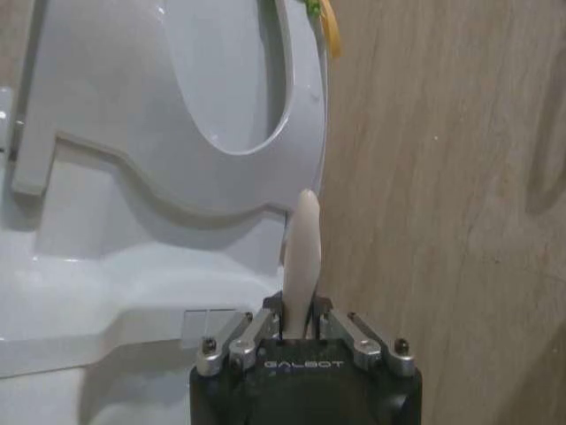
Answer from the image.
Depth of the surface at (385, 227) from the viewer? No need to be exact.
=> 70 cm
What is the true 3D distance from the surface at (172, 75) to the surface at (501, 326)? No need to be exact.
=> 62 cm
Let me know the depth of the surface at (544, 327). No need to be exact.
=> 49 cm
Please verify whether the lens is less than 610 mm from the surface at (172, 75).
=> yep
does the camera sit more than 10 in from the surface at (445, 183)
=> yep
